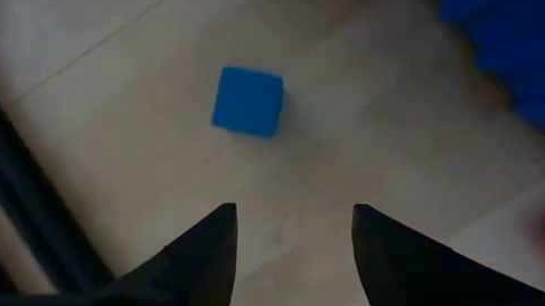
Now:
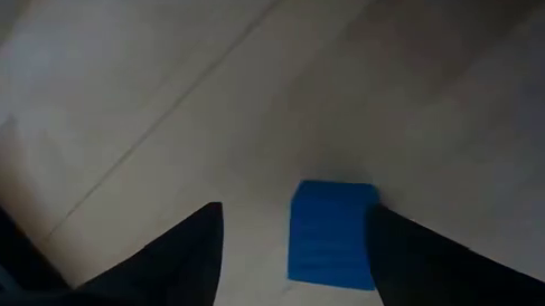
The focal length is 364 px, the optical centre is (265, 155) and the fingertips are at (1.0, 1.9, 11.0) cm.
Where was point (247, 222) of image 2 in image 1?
[183, 93]
